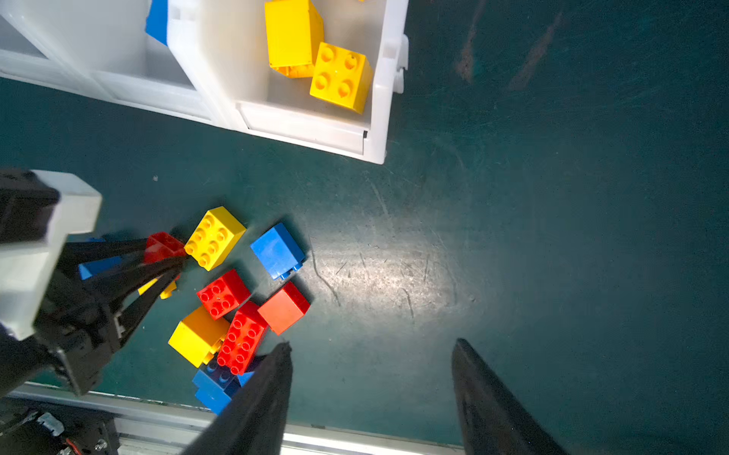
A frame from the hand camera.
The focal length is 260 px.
Query: Align with the square yellow brick seen at x=196, y=340: left or right?
A: right
B: left
Result: B
Query: fingertips to the blue lego seen at x=277, y=250 under 29 cm?
A: No
B: Yes
Result: B
Query: Distance the end effector must still advance to draw even with the square yellow brick seen at x=196, y=340?
A: 49.7 cm
B: 10.8 cm
C: 23.2 cm
D: 106.4 cm
Result: B
